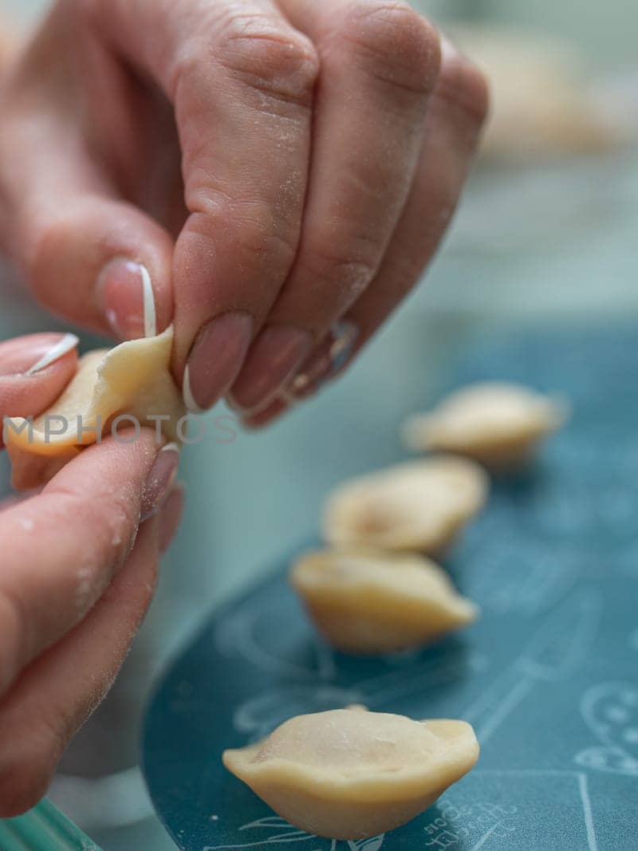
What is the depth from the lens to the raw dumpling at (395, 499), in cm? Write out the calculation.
Edge pixels: (324, 505), (483, 505)
Actual span across the view ≈ 2.8 cm
Span in the image = 483 - 324 = 159 px
Focal length ≈ 2050 px
Depth = focal length · actual span / span in the image = 2050 · 2.8 / 159 = 36.1 cm
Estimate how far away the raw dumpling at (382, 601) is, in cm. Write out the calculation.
Edge pixels: (301, 603), (473, 604)
Actual span across the view ≈ 2.7 cm
Span in the image = √((473 - 301)² + (604 - 603)²) = 172 px
Depth = focal length · actual span / span in the image = 2050 · 2.7 / 172 = 32.2 cm
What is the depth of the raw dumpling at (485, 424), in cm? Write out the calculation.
Edge pixels: (403, 437), (566, 408)
Actual span across the view ≈ 3.2 cm
Span in the image = √((566 - 403)² + (437 - 408)²) = 166 px
Depth = focal length · actual span / span in the image = 2050 · 3.2 / 166 = 39.5 cm
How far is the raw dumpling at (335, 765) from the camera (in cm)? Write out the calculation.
Edge pixels: (222, 756), (479, 756)
Actual span across the view ≈ 3.6 cm
Span in the image = 479 - 222 = 257 px
Depth = focal length · actual span / span in the image = 2050 · 3.6 / 257 = 28.7 cm
